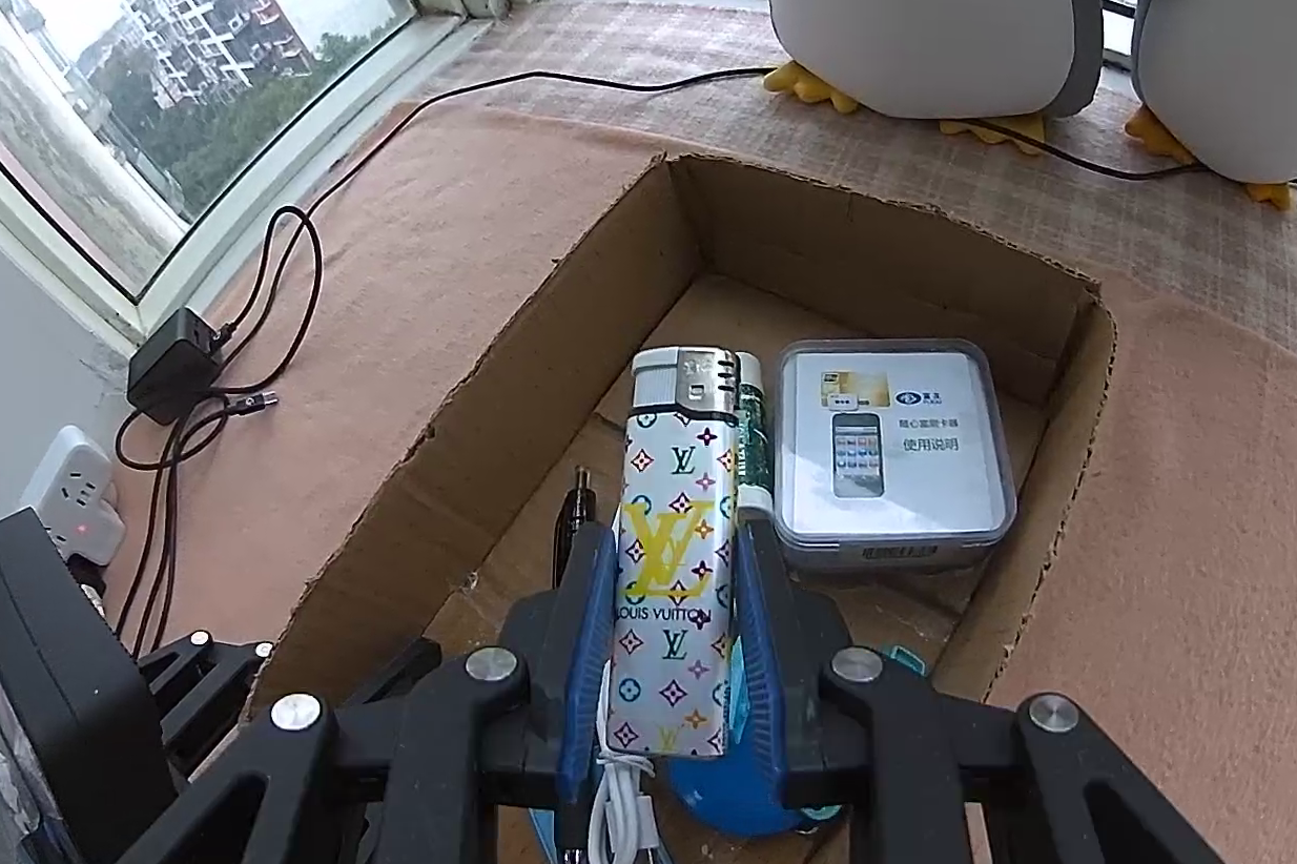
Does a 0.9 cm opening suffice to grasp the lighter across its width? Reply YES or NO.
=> NO
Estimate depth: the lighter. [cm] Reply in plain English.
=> Its depth is about 10.9 cm.
